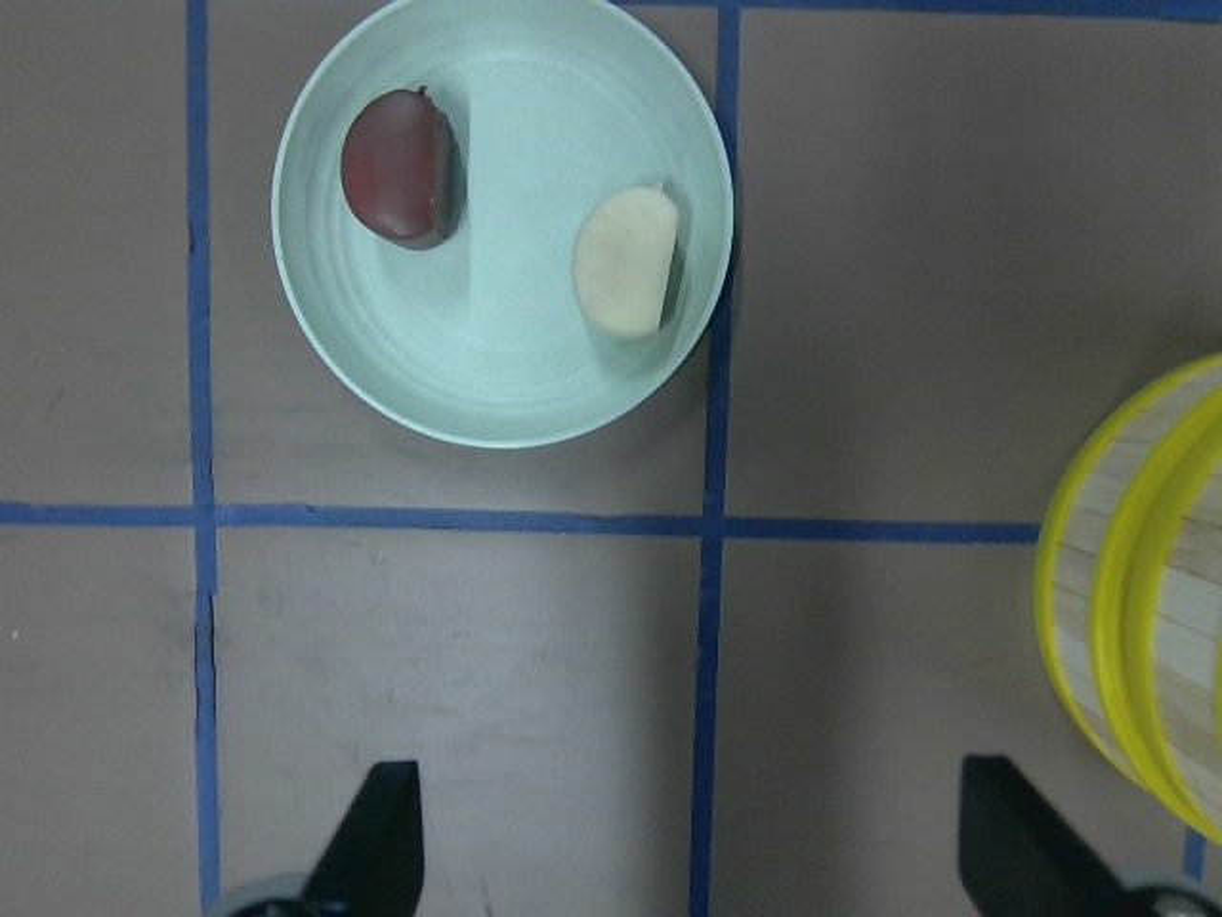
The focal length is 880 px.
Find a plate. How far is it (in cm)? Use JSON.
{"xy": [464, 339], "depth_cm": 40.8}
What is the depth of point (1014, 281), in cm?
40.5
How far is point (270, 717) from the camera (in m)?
0.426
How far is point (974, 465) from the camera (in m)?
0.413
